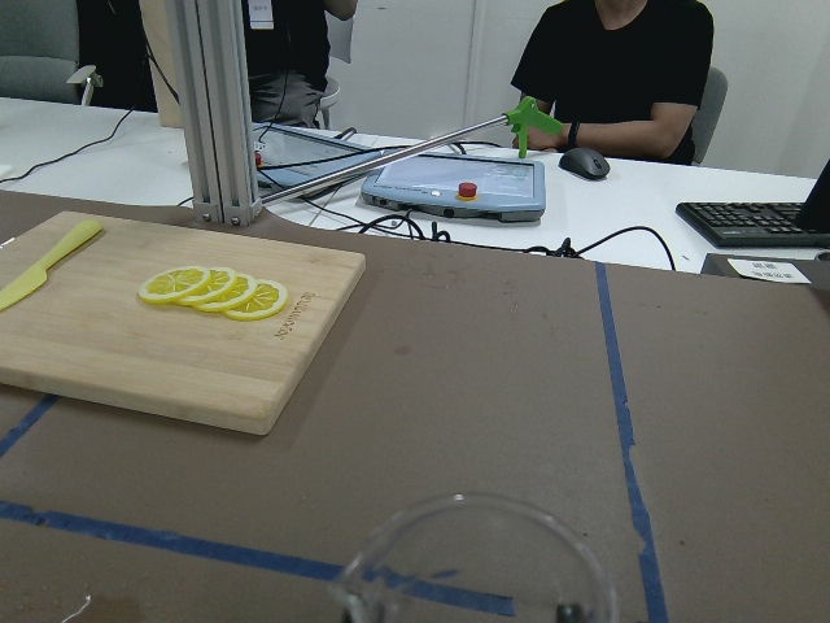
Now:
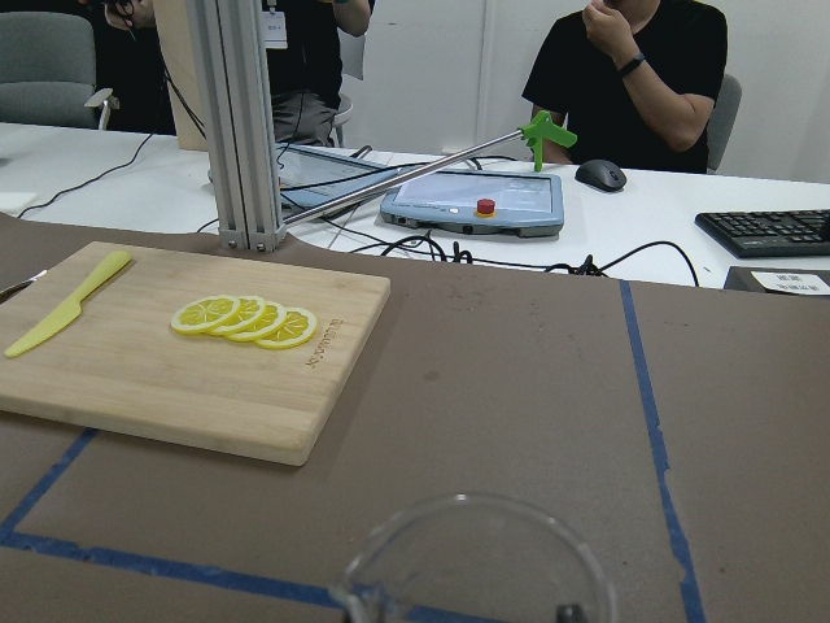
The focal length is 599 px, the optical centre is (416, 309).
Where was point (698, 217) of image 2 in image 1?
[679, 206]
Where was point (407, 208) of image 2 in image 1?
[389, 190]
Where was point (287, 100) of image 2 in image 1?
[272, 80]
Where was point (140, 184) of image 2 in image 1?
[118, 160]
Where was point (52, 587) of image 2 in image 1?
[3, 549]
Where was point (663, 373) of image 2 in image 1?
[633, 352]
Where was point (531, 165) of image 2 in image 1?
[515, 152]
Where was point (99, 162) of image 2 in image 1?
[77, 137]
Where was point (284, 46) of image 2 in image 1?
[270, 26]
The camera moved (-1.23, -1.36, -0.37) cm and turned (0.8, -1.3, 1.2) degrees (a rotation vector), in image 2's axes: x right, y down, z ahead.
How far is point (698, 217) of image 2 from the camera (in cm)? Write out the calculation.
Match in image 1: (679, 206)
Lens distortion: small
With the camera's turn undone = (679, 206) rotated by (-0.8, 1.3, -1.2) degrees = (693, 208)
Parallax in y = 208 - 217 = -9 px, too small to triangulate
Estimated depth ≈ 100.4 cm
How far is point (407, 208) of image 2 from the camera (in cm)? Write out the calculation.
Match in image 1: (389, 190)
Lens distortion: small
With the camera's turn undone = (389, 190) rotated by (-0.8, 1.3, -1.2) degrees = (400, 199)
Parallax in y = 199 - 208 = -9 px, too small to triangulate
Estimated depth ≈ 96.9 cm
